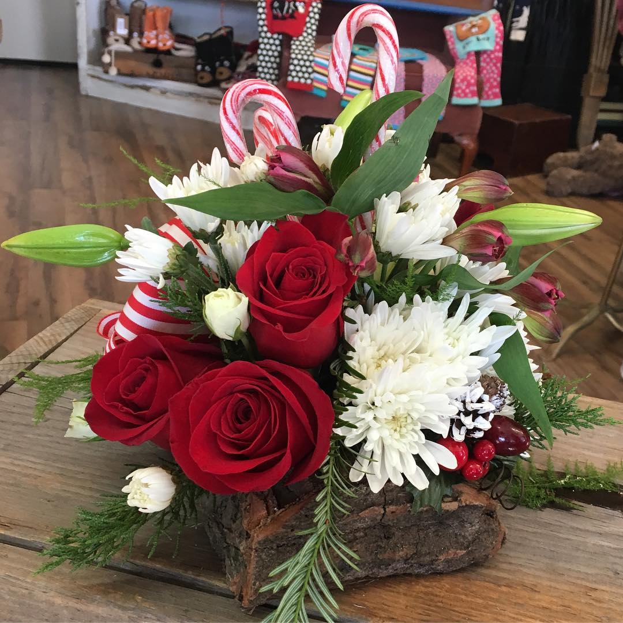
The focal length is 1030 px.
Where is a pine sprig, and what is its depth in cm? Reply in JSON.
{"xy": [119, 528], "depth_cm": 70.9}
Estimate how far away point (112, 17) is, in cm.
309.2
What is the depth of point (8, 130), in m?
2.757
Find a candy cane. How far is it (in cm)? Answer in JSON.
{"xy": [383, 57], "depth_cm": 76.0}
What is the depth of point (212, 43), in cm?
300.2
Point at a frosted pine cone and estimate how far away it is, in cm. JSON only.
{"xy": [478, 407], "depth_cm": 70.2}
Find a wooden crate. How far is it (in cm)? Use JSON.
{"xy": [154, 66], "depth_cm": 312.3}
